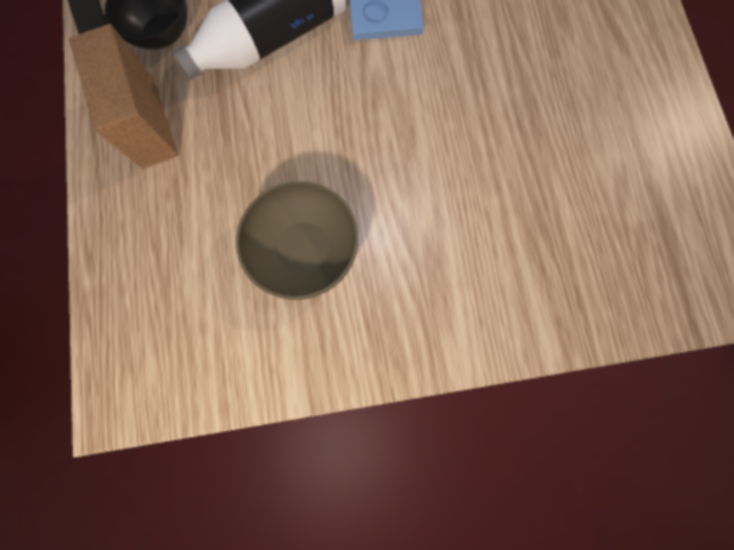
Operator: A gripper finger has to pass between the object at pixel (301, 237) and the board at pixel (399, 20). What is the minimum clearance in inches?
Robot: 7.8
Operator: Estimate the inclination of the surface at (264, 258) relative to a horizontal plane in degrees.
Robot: 32
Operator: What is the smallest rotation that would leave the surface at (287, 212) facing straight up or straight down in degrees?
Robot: 32
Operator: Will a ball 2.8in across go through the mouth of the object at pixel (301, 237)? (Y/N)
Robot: Y
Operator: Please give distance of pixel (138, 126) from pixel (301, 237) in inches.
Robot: 7.3
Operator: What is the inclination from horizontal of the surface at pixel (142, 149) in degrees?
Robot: 90
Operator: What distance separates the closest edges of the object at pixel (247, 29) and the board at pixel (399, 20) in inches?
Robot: 0.3
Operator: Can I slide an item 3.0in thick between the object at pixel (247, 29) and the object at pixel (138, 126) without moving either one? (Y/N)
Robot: N
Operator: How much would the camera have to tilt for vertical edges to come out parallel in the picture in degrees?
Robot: 79
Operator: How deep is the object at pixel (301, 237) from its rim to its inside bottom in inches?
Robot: 1.3
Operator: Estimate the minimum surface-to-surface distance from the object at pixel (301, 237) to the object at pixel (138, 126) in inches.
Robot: 4.6
